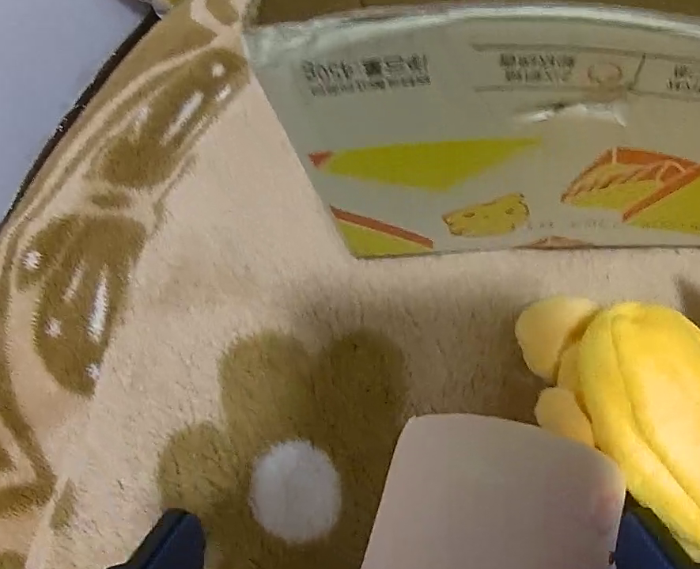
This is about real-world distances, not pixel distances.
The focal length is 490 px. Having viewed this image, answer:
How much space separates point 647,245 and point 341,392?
12.8 cm

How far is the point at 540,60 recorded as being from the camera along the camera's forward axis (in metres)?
0.086

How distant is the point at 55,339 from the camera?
0.225 m

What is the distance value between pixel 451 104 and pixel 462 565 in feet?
0.309

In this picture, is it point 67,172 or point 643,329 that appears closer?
point 643,329

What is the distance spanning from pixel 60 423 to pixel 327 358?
0.148 m

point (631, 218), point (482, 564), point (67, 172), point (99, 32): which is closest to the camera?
point (482, 564)

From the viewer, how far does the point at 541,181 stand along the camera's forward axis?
13.0 centimetres

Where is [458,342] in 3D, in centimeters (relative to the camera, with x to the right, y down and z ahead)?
(3.8, 2.0, 16.7)

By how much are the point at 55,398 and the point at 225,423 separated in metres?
0.115

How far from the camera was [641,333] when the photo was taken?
0.112m

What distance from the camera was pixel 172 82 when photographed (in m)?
0.273

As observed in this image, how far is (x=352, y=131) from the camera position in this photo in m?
0.113

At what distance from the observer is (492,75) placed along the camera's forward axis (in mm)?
92

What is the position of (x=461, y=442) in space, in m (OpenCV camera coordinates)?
(0.021, 0.030, 0.087)

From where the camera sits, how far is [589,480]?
8.1 centimetres

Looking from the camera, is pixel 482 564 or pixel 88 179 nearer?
pixel 482 564

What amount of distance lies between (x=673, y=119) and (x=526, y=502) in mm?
95

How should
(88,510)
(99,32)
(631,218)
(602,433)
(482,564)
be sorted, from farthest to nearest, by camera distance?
(99,32) > (88,510) > (631,218) > (602,433) > (482,564)

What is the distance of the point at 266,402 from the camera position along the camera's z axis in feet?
0.567

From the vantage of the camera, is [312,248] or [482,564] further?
[312,248]

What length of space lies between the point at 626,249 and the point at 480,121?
0.330 feet

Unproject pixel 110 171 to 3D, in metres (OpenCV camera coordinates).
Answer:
(-0.137, -0.069, 0.252)
